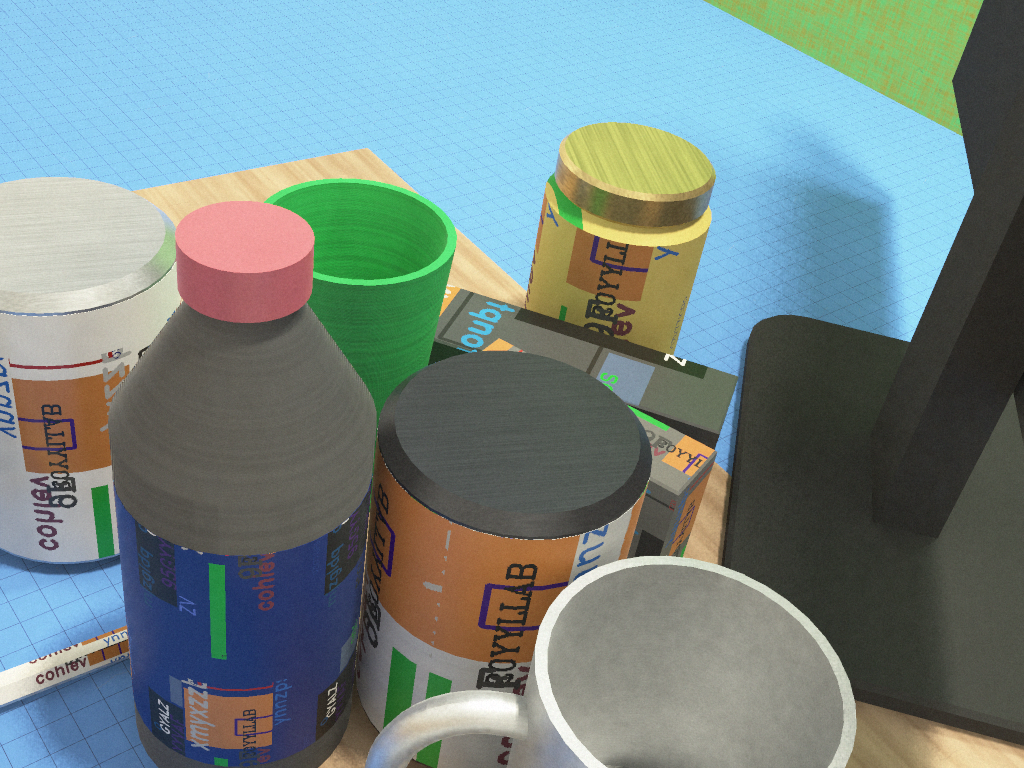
Q: Compute the depth of the jar at pixel x=622, y=232 in camera coordinates. (in cm)
A: Looking through the camera, the jar at pixel x=622, y=232 is about 44.9 cm away.
Q: The can at pixel x=486, y=528 is how far from the spot at x=644, y=710 in cm?
A: Between the spot at x=644, y=710 and the can at pixel x=486, y=528, the distance is 9.3 cm.
Q: How far away does the bottle at pixel x=242, y=504 sit from the point where this was shot in cm?
A: The z-distance from the camera to the bottle at pixel x=242, y=504 is 26.6 cm.
Q: In this image, is the can at pixel x=486, y=528 over 20 cm away from the camera? Yes or no?
A: Yes
Q: Pick the nearer of the spot at x=662, y=634 and the spot at x=42, y=119.
A: Checking the spot at x=662, y=634 against the spot at x=42, y=119, the one with less depth is the spot at x=662, y=634.
Q: Check whether the distance from the camera to the spot at x=64, y=169 is below 30 cm. Yes or no?
A: No
